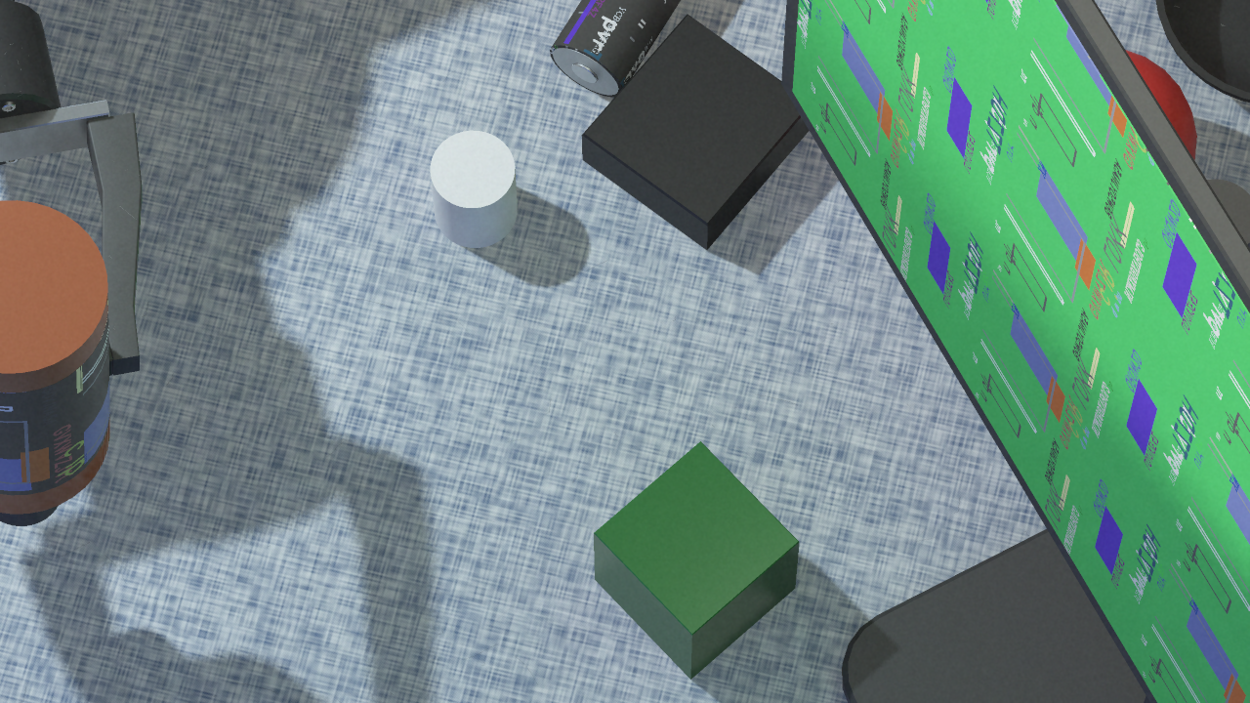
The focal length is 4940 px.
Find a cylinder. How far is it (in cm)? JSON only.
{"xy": [474, 188], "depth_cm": 188.4}
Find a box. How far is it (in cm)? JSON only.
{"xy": [694, 132], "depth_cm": 190.7}
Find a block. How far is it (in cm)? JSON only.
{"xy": [695, 559], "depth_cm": 181.3}
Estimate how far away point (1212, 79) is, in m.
1.913
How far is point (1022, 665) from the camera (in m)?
1.844
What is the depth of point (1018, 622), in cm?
185.0
